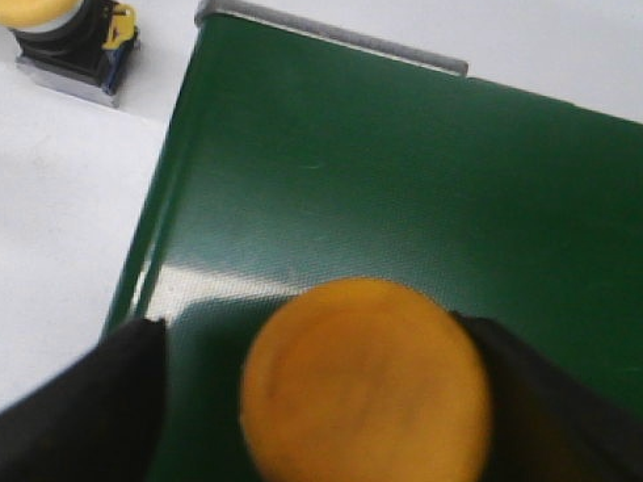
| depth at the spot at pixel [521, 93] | 185 mm. |
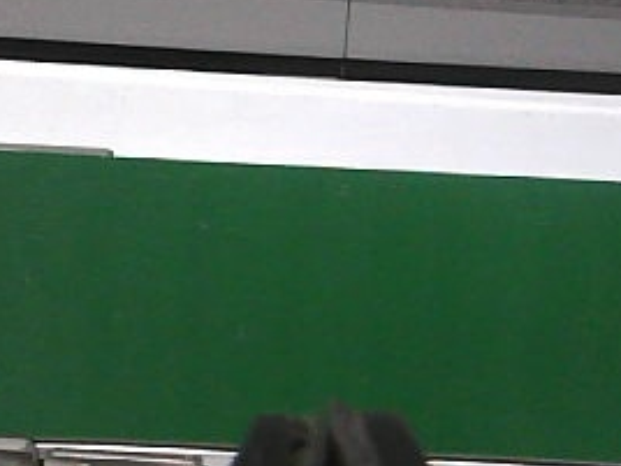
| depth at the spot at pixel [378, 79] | 661 mm. |
